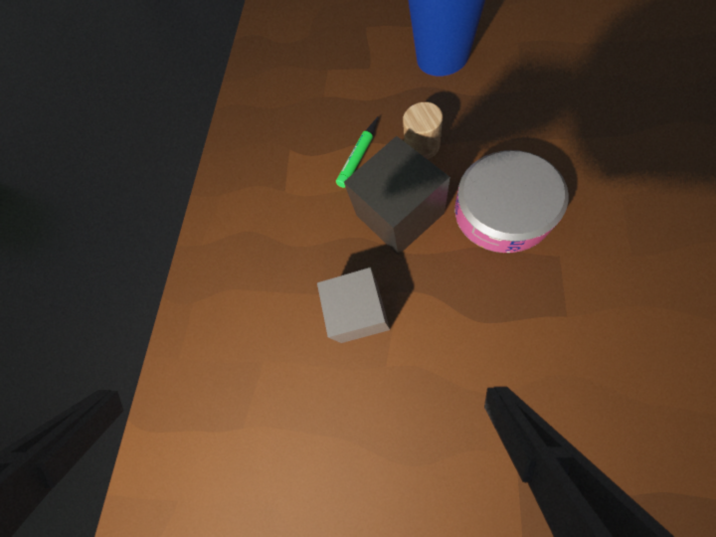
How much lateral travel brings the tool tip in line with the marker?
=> 1.8 cm to the right
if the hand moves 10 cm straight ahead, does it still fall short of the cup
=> yes
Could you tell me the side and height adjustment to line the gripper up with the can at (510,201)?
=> 14.1 cm to the right and 3.4 cm up
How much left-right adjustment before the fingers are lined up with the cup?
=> 10.1 cm to the right
